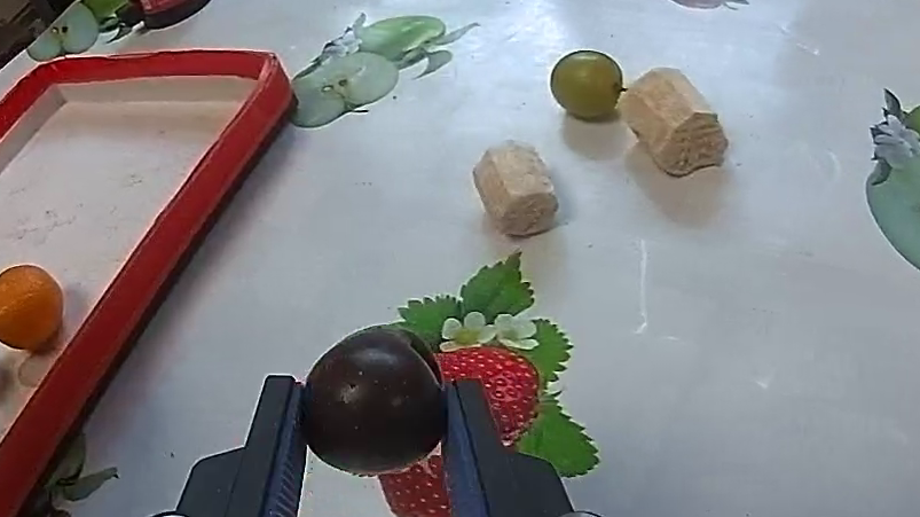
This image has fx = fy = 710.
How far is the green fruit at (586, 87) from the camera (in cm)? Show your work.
Physical span ≈ 2.7 cm
Edges: (586, 49), (586, 122)
Span in the image = 122 - 49 = 73 px
Distance = focal length × physical span / span in the image = 710 × 2.7 / 73 = 26.3 cm
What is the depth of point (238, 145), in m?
0.289
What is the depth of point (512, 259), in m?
0.230
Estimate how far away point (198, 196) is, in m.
0.271
